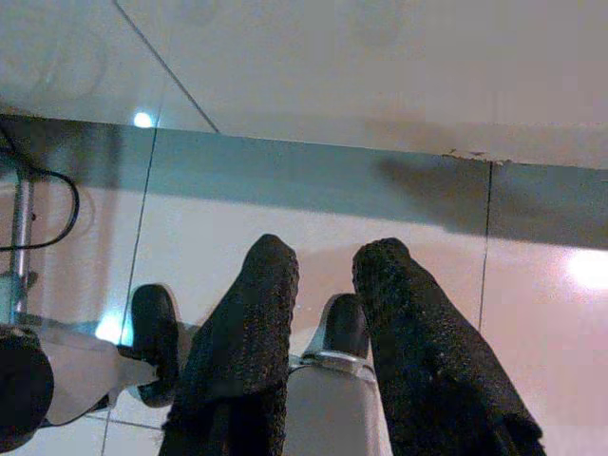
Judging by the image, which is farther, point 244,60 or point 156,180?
point 156,180

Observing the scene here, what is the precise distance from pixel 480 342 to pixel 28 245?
29.91 inches

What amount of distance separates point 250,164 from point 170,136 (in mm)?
151

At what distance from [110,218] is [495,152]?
60.2cm

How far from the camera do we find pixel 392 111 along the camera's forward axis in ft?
1.24

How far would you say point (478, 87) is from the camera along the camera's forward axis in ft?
0.99

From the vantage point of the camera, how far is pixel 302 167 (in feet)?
2.08

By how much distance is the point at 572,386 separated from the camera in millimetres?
560

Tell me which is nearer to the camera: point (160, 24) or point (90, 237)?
point (160, 24)

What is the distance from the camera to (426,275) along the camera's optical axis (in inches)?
3.33

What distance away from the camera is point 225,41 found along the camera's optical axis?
0.939 ft

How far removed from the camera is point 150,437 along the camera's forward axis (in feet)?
2.05

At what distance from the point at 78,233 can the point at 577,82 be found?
70.8 cm

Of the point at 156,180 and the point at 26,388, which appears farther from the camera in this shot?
the point at 156,180

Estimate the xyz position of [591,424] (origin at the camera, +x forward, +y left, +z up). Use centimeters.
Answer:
(55.4, -41.1, -29.0)

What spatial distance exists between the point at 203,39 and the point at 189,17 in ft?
0.09

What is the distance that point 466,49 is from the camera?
0.25 m

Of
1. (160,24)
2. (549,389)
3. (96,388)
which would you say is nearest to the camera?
(160,24)

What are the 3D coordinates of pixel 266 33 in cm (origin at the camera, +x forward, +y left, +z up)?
(26.7, 2.7, 13.1)

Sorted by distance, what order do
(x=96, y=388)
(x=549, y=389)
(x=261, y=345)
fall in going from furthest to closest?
(x=549, y=389) → (x=96, y=388) → (x=261, y=345)

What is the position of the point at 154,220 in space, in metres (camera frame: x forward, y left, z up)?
(0.653, 0.255, 0.003)

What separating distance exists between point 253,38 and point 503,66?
17.7cm

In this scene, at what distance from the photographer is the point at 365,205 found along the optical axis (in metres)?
0.62
